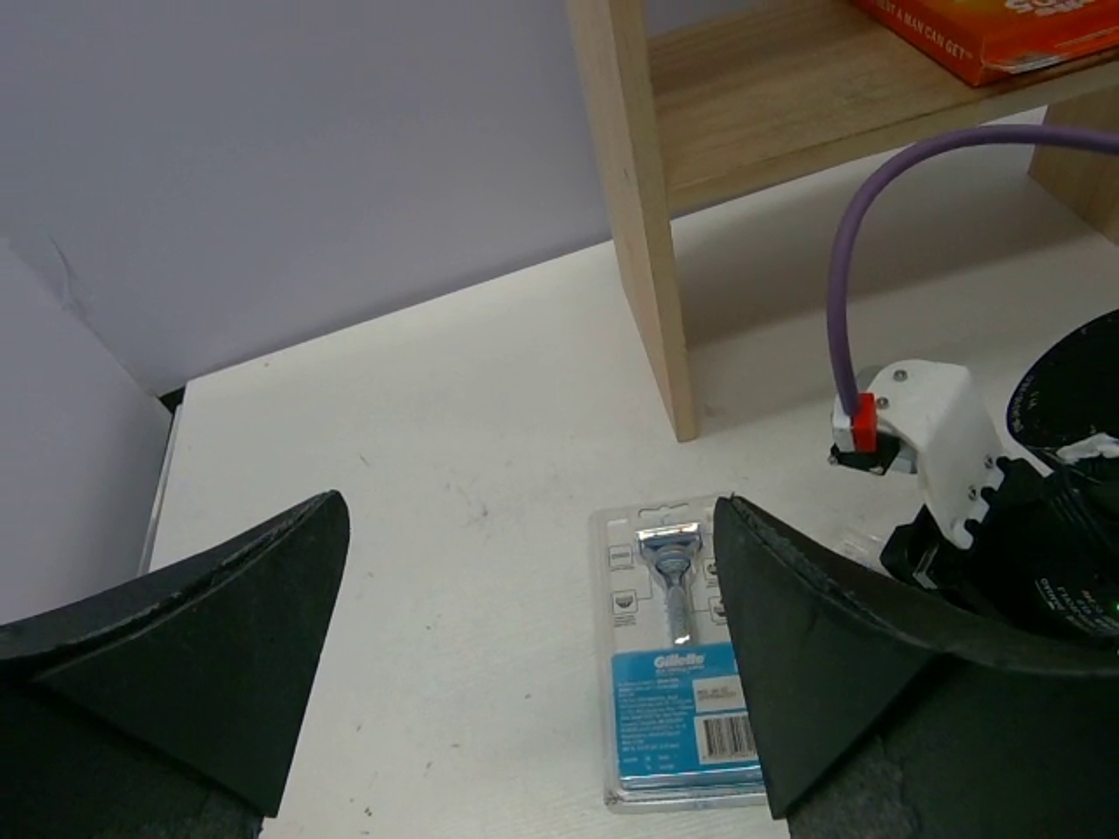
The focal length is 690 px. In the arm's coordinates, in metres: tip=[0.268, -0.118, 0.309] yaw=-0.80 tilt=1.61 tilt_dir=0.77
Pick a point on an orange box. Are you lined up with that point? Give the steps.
Orange box: pixel (985, 39)
Going straight down, the gripper lands at: (668, 820)
Gap right in the picture: about 0.211 m
Gap up in the picture: about 0.293 m
Picture right, in the arm's axes = (cos(yaw), sin(yaw)) = (cos(-0.80), sin(-0.80)) = (0.697, -0.717)
Picture up, in the arm's axes = (-sin(yaw), cos(yaw)) = (0.717, 0.697)
Move = gap right * picture right + gap up * picture up = 0.211 * (0.697, -0.717) + 0.293 * (0.717, 0.697) = (0.357, 0.053) m
New position = tip + move = (0.268, -0.118) + (0.357, 0.053) = (0.625, -0.065) m
Distance to move = sqrt(0.357^2 + 0.053^2) = 0.361 m
Lined up (within 0.02 m)? 0.361 >= 0.02, so no
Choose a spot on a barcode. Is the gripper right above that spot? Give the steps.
Barcode: pixel (724, 738)
Going straight down, the gripper lands at: (668, 820)
Gap right in the picture: about 0.035 m
Gap up in the picture: about 0.033 m
Picture right, in the arm's axes = (cos(yaw), sin(yaw)) = (cos(-0.80), sin(-0.80)) = (0.697, -0.717)
Picture up, in the arm's axes = (-sin(yaw), cos(yaw)) = (0.717, 0.697)
Move = gap right * picture right + gap up * picture up = 0.035 * (0.697, -0.717) + 0.033 * (0.717, 0.697) = (0.048, -0.002) m
New position = tip + move = (0.268, -0.118) + (0.048, -0.002) = (0.316, -0.120) m
Distance to move = sqrt(0.048^2 + (-0.002)^2) = 0.048 m
Lined up (within 0.02 m)? 0.048 >= 0.02, so no
